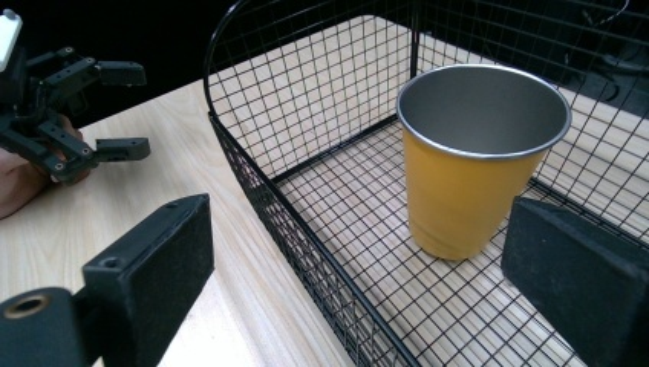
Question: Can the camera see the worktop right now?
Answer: Yes.

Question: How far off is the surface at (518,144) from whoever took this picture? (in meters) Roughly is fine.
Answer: 0.21 m.

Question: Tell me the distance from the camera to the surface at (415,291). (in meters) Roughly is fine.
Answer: 0.23 m.

